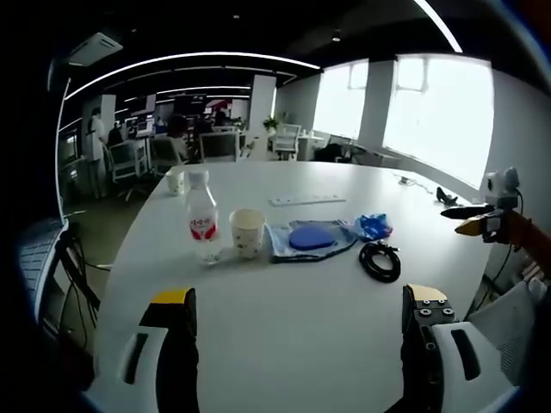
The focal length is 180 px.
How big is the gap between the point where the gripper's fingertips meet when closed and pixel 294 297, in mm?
179

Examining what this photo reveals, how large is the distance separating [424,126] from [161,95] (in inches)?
273.67

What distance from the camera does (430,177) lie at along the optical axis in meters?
1.869

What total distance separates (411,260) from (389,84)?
3.096 meters

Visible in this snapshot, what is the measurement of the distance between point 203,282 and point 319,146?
132.00 inches

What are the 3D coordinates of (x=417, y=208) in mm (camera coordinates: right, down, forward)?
(582, -17, 717)

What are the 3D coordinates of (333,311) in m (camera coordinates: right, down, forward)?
(0.064, 0.161, 0.257)

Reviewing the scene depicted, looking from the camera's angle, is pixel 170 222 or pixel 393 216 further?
pixel 393 216

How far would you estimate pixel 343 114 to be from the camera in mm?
3327

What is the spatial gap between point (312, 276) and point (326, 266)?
4.4 centimetres

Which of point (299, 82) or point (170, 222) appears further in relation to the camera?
point (299, 82)

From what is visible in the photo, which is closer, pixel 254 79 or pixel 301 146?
pixel 301 146

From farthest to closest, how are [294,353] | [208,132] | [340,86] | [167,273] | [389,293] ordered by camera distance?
[340,86], [208,132], [389,293], [167,273], [294,353]

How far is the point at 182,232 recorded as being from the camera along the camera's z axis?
382mm

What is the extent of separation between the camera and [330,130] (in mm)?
3771

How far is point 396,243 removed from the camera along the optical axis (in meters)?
0.448

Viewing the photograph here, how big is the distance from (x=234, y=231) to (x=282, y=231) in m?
0.139

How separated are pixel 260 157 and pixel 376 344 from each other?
3179 millimetres

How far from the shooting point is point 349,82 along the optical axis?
301.1 centimetres

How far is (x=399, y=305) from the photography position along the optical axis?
26.6cm

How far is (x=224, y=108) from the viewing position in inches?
208.21

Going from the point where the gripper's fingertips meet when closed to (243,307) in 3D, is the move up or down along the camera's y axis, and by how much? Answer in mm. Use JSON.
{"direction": "down", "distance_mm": 97}

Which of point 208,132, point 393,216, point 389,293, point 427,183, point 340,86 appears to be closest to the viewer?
point 389,293

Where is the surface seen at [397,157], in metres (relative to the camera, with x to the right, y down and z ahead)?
(1.545, -0.822, 2.313)

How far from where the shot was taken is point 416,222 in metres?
0.587

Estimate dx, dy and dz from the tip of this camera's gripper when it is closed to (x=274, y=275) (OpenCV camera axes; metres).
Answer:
(-0.033, 0.065, 0.192)

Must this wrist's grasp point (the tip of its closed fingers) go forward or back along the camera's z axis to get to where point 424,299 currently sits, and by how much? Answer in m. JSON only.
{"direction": "back", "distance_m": 0.048}
